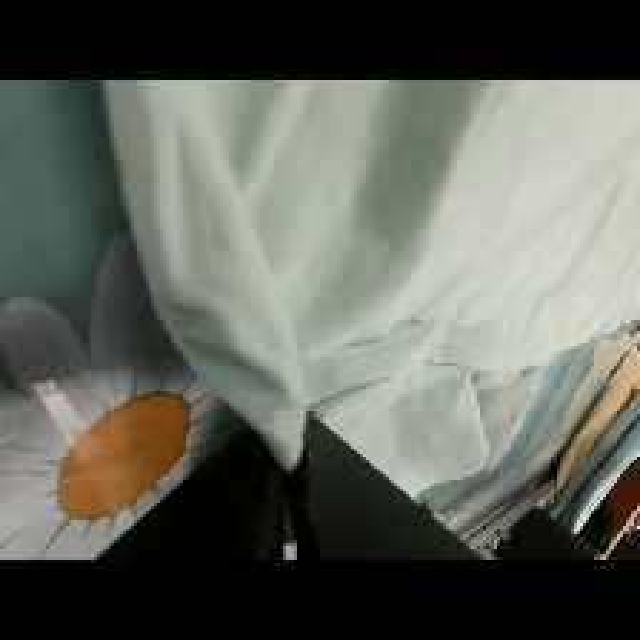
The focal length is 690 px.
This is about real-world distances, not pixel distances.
how far is it point (x=118, y=361) to point (x=418, y=115)
No need to be exact. Don't use digits. eleven centimetres
how far is it point (x=50, y=430) to point (x=512, y=372)
No need to be exact. Don't use digits. thirty centimetres
how far is it point (x=421, y=390) to point (x=115, y=401)
No need to be exact. Don't use digits. seventeen centimetres
If I'm looking through this camera, how far away is point (x=418, y=115)? No need to be exact. Don't use digits. nineteen centimetres
